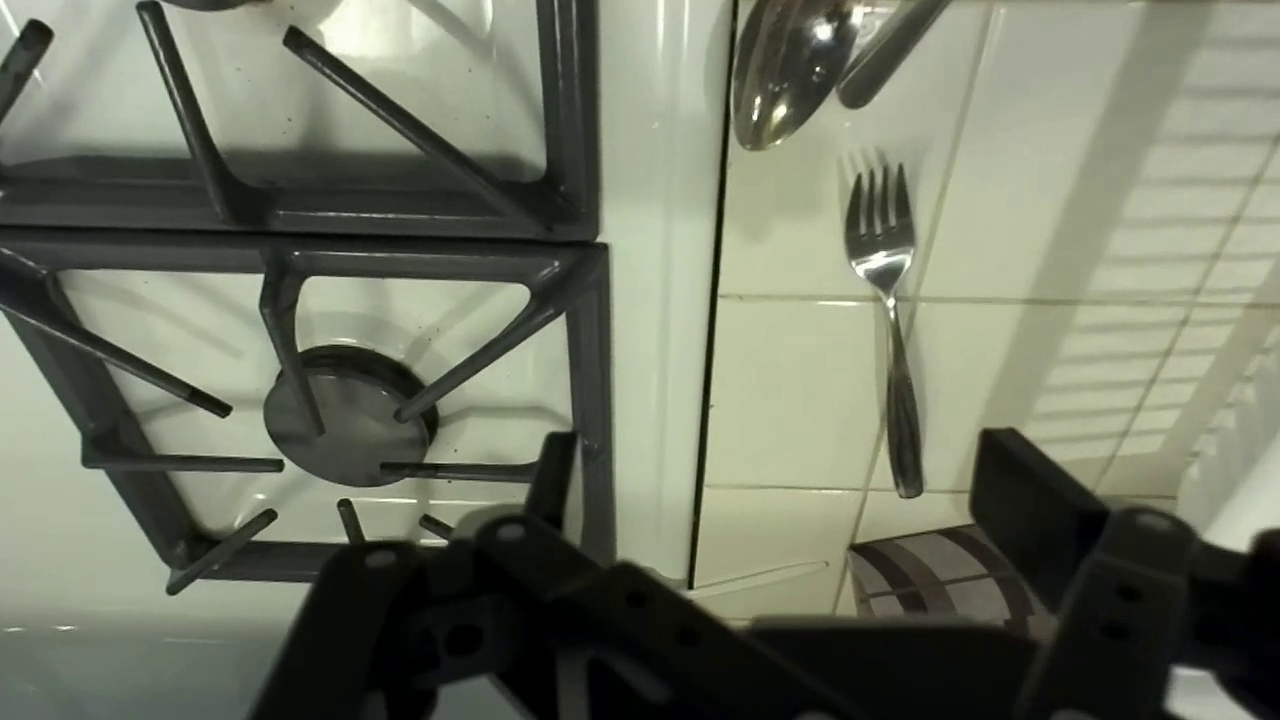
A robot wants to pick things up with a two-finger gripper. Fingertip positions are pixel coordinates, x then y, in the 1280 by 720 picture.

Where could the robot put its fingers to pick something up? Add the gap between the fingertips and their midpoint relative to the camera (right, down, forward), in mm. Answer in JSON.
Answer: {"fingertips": [[207, 498], [243, 553]], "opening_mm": 47, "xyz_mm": [-240, 92, 419]}

